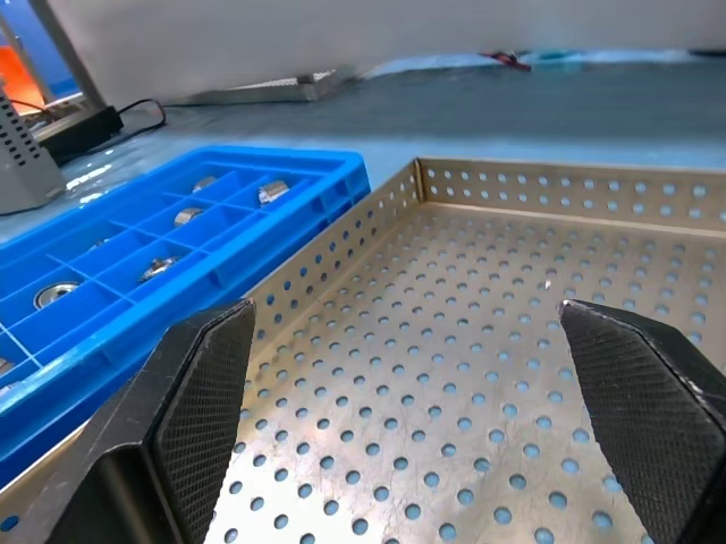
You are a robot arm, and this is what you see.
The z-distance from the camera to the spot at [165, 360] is 0.071m.
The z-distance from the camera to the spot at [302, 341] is 0.266m.
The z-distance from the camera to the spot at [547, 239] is 0.297m.
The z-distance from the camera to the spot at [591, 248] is 0.279m.
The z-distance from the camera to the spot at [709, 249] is 0.254m.
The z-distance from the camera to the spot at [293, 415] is 0.223m.
